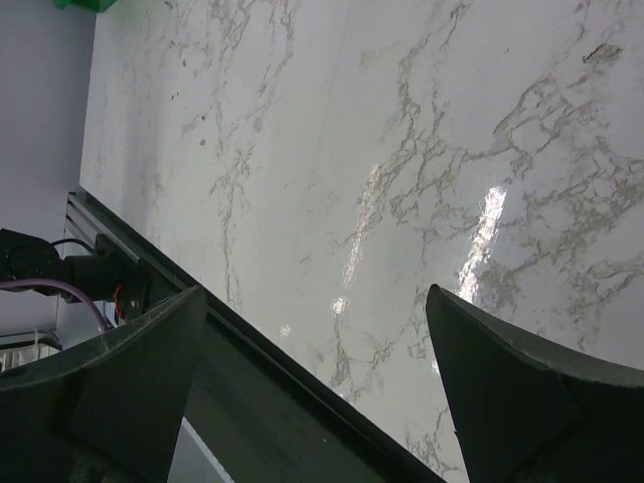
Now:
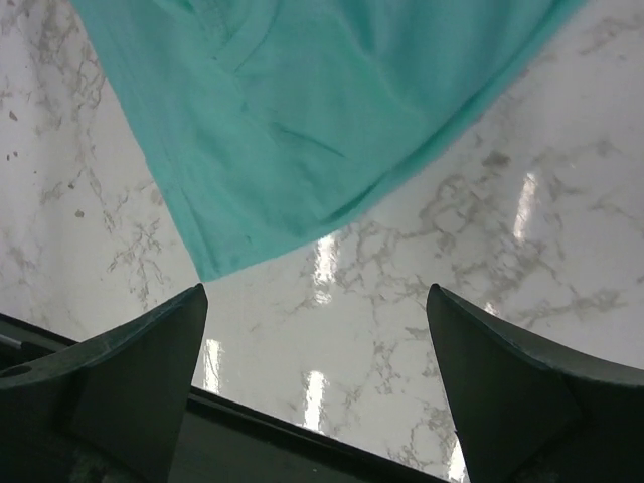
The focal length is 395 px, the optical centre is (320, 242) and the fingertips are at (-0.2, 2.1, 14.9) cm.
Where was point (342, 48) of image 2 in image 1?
out of view
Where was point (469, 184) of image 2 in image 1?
[561, 88]
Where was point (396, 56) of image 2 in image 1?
out of view
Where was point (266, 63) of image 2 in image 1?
out of view
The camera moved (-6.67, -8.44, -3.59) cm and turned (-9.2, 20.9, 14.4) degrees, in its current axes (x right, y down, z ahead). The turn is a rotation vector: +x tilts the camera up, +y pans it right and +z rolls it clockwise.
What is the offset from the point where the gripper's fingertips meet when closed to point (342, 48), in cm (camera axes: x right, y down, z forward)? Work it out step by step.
Same point in image 1: out of view, so can't triangulate
Depth by eye ≈ 20.8 cm
Right of the camera = (x - centre x) · depth / focal length = (342 - 320) · 20.8 / 395 = 1.2 cm
Down from the camera = (y - centre y) · depth / focal length = (48 - 242) · 20.8 / 395 = -10.2 cm
Offset = (right, down, depth) - fingertips = (1.2, -10.2, 20.8) - (-0.2, 2.1, 14.9) = (1.4, -12.3, 5.9) cm
Between the fingers? no
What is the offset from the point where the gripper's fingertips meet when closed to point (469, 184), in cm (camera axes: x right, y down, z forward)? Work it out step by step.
Same point in image 1: (561, 88)
Lens distortion: small
With the camera's turn undone = (561, 88) rotated by (9.2, -20.9, -14.4) degrees = (357, -3)
Disparity in y = -3 - 184 = -187 px
Pixels from centre = -3 - 242 = -245 px
Depth = (focal length · move down - pixels from centre · move ahead) / disparity = (395 · (-8.44) - (-245) · (-3.59)) / (-187) = (-3333.8 - 879.55) / (-187) = -4213.35 / (-187) = 22.5 cm
Right of the camera = (x - centre x) · depth / focal length = (469 - 320) · 22.5 / 395 = 8.5 cm
Down from the camera = (y - centre y) · depth / focal length = (184 - 242) · 22.5 / 395 = -3.3 cm
Offset = (right, down, depth) - fingertips = (8.5, -3.3, 22.5) - (-0.2, 2.1, 14.9) = (8.7, -5.4, 7.6) cm
Between the fingers? no
